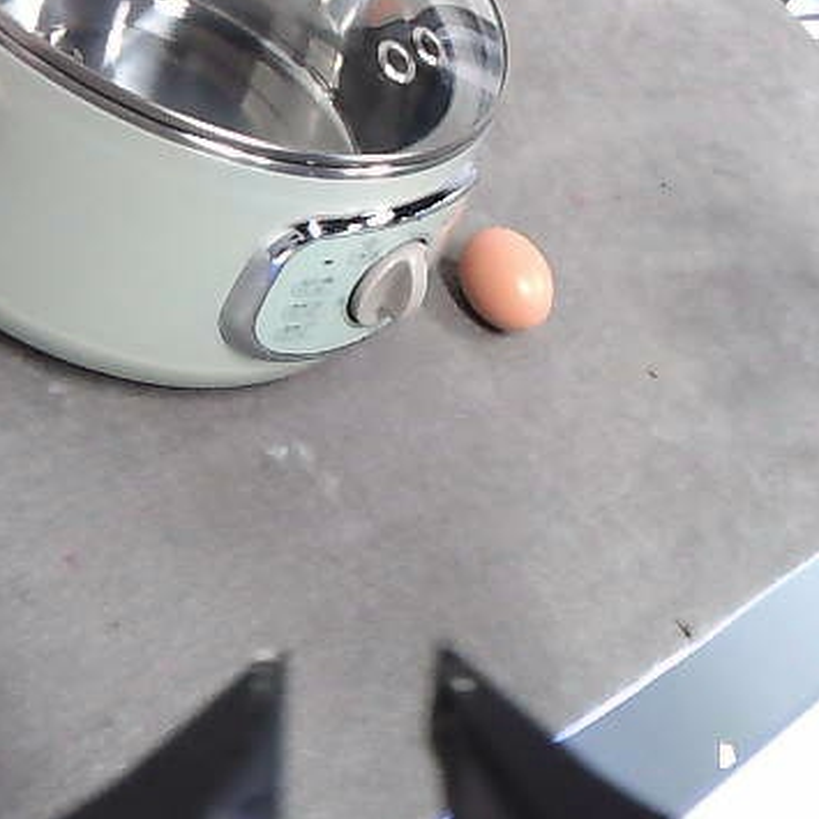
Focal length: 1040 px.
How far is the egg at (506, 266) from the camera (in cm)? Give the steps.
True span ~ 5.2 cm
Edges: (506, 229), (506, 331)
Span in pixels = 331 - 229 = 102 px
Distance from the camera = focal length * true span / span in pixels = 1040 * 5.2 / 102 = 53.0 cm
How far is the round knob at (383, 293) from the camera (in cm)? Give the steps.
True span ~ 3.4 cm
Edges: (351, 315), (426, 265)
Span in pixels = sqrt((426 - 351)**2 + (315 - 265)**2) = 90 px
Distance from the camera = focal length * true span / span in pixels = 1040 * 3.4 / 90 = 39.3 cm
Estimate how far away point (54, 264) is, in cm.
35.8
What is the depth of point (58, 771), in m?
0.336
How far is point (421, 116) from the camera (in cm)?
44.5
